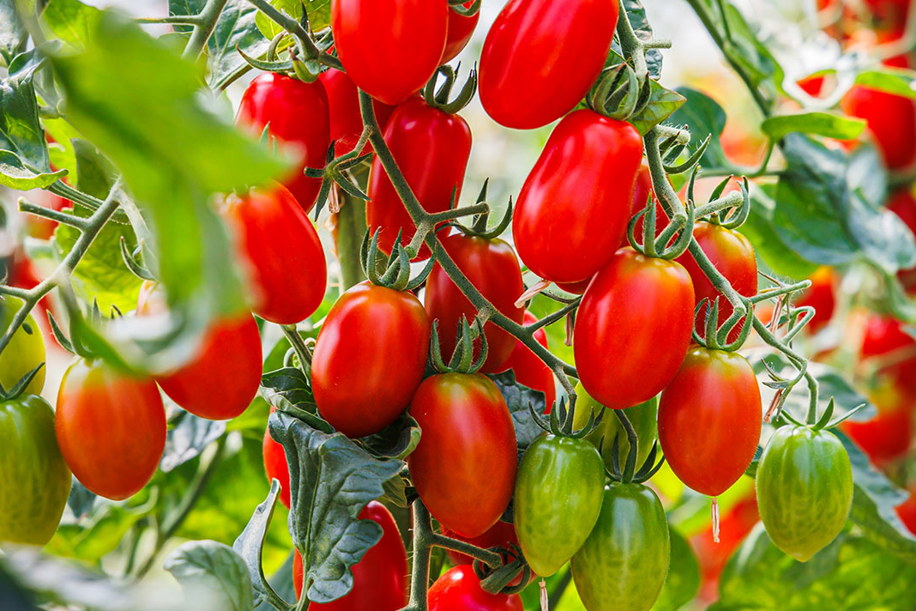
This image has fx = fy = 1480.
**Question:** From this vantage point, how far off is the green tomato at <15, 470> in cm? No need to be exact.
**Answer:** 37 cm or so.

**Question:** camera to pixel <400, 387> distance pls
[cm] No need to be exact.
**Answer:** About 37 cm.

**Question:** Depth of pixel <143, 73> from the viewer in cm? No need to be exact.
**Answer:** The camera is 25 cm from pixel <143, 73>.

